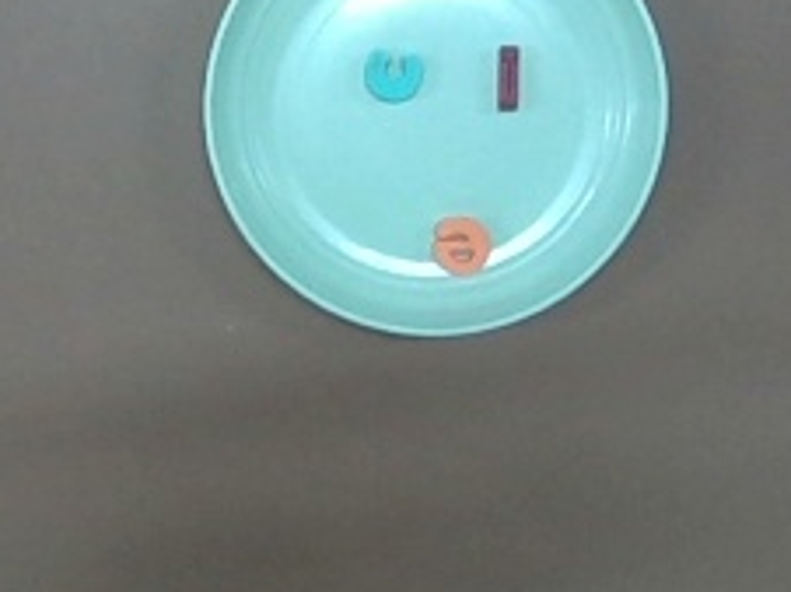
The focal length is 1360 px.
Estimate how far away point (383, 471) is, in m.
0.618
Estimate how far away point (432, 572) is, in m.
0.619
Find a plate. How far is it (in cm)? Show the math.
Position in the image: (435, 78)
Opposite edges: (204, 106), (666, 106)
Size in the image = 666 − 204 = 462 px
Physical size ≈ 19.7 cm
Distance = focal length × physical size ÷ size in the image = 1360 × 19.7 ÷ 462 = 58.0 cm
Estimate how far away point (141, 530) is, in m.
0.626
